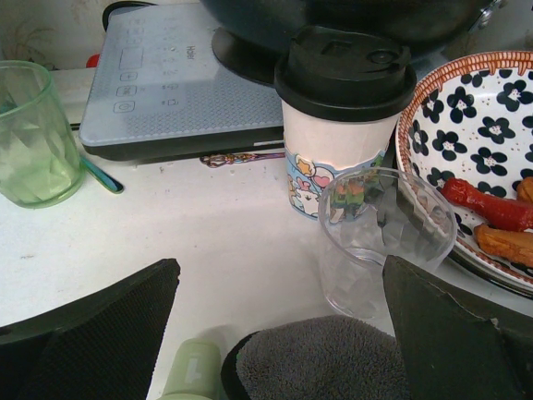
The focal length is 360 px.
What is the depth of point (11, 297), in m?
0.242
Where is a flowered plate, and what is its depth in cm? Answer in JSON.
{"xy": [488, 119], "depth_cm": 29.5}
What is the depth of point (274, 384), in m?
0.168
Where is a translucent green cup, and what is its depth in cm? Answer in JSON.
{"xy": [30, 154], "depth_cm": 25.5}
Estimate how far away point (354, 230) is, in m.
0.251
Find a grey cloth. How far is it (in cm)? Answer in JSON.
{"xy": [324, 379], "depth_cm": 16.1}
